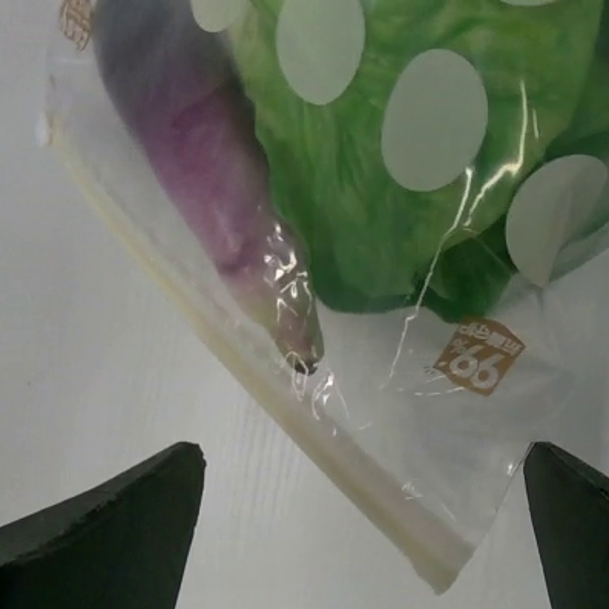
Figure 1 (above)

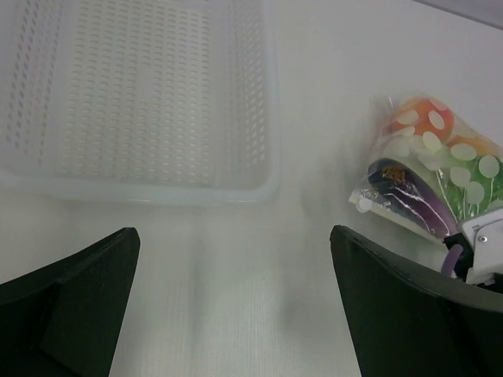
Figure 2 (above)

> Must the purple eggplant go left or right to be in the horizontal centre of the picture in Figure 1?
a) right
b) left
a
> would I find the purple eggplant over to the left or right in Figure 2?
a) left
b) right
b
